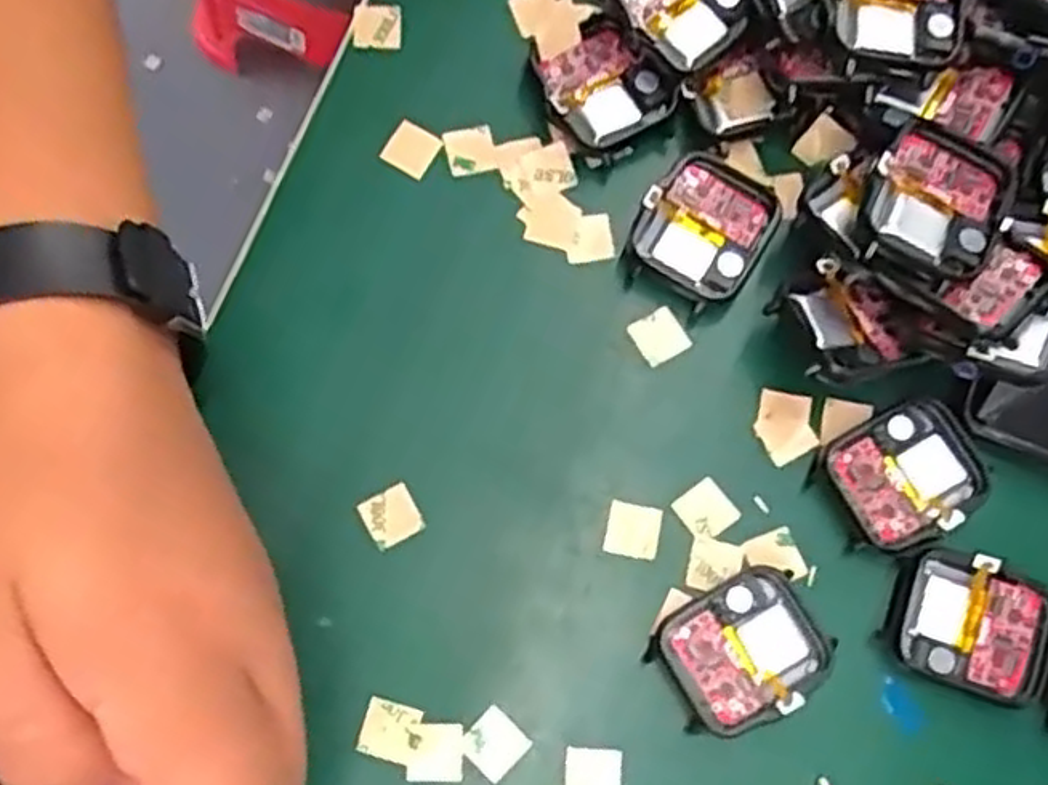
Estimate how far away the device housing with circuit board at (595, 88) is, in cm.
32.1
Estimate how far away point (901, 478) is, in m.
0.291
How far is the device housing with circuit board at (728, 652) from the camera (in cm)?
28.3
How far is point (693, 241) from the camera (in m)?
0.306
